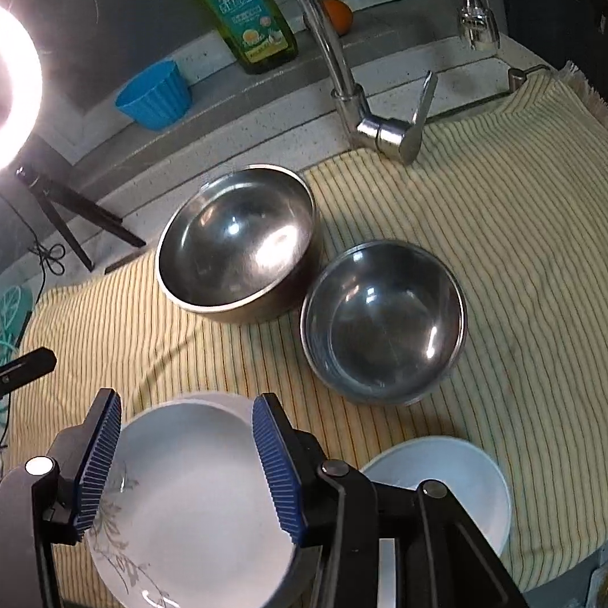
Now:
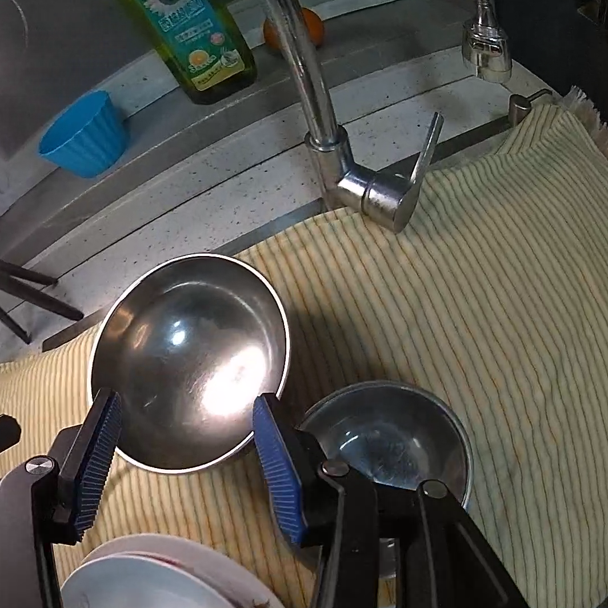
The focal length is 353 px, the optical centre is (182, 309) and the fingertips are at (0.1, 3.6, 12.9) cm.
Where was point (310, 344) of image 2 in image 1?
[335, 241]
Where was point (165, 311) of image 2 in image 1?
[220, 209]
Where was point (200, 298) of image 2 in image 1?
[249, 198]
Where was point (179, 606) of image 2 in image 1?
[214, 461]
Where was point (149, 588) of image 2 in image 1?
[187, 443]
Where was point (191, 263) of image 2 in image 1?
[243, 173]
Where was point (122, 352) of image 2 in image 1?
[185, 239]
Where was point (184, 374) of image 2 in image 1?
[233, 254]
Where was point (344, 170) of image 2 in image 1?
[361, 117]
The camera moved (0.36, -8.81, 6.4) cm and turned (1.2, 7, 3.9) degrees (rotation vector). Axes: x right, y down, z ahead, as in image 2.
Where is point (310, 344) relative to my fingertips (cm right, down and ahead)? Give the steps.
In image 1: (335, 241)
Lens distortion: too large to triangulate
Depth ≈ 24.6 cm
Right of the camera ≈ 9.3 cm
Down from the camera ≈ 2.5 cm
Offset = (right, down, depth) - fingertips = (9.3, 2.5, 24.6) - (0.1, 3.6, 12.9) = (9.2, -1.1, 11.7) cm
Between the fingers? no
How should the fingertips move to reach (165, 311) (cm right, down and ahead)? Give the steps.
In image 1: (220, 209)
Lens distortion: small
Without the rotation = (220, 209) rotated by (-1.2, -7, -3.9) degrees = (170, 217)
Parallax in y = 217 - 311 = -94 px
Pixels from centre = 217 - 309 = -92 px
Depth = (focal length * move down - pixels from centre * move ahead) / parallax = (353 * (-8.81) - (-92) * 6.4) / (-94) = (-3109.93 - (-588.8)) / (-94) = -2521.13 / (-94) = 26.8 cm
Right of the camera = (x - centre x) * depth / focal length = (165 - 182) * 26.8 / 353 = -1.3 cm
Down from the camera = (y - centre y) * depth / focal length = (311 - 309) * 26.8 / 353 = 0.2 cm
Offset = (right, down, depth) - fingertips = (-1.3, 0.2, 26.8) - (0.1, 3.6, 12.9) = (-1.4, -3.4, 13.9) cm
Between the fingers? no
